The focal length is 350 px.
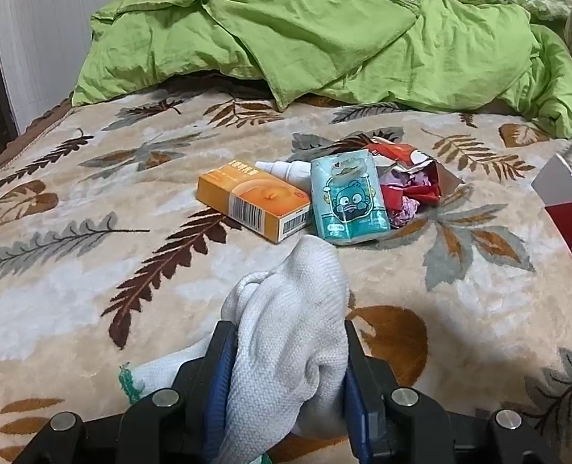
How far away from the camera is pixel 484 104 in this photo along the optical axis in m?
0.570

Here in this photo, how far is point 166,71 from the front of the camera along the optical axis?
526mm

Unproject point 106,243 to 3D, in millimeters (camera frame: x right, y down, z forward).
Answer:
(-152, 9, 270)

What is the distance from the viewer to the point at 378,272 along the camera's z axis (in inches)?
9.72

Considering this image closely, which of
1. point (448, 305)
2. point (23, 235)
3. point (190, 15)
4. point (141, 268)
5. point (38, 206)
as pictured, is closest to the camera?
point (448, 305)

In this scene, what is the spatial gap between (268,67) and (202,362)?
1.647 ft

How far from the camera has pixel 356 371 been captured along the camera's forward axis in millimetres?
87

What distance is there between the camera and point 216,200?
0.301 metres

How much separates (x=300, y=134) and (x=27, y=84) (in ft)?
3.186

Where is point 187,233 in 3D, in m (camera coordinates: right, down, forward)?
(-0.080, 0.001, 0.280)

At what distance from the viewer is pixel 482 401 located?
153 millimetres

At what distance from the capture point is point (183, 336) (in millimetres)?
197

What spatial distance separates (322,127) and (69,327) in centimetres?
38.8

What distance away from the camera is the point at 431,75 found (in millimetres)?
552

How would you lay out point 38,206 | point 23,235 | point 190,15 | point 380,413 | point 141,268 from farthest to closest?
point 190,15 → point 38,206 → point 23,235 → point 141,268 → point 380,413

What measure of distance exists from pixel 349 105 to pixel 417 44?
0.671ft

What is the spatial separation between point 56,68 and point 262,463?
3.737 ft

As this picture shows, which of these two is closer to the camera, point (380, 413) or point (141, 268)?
point (380, 413)

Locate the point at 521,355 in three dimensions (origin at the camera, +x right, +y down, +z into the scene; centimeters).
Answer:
(14.9, 7.7, 17.5)

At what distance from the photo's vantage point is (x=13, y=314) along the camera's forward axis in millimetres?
199

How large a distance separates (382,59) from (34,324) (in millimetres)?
634

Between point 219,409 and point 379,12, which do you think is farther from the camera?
point 379,12

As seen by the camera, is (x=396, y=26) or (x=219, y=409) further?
(x=396, y=26)
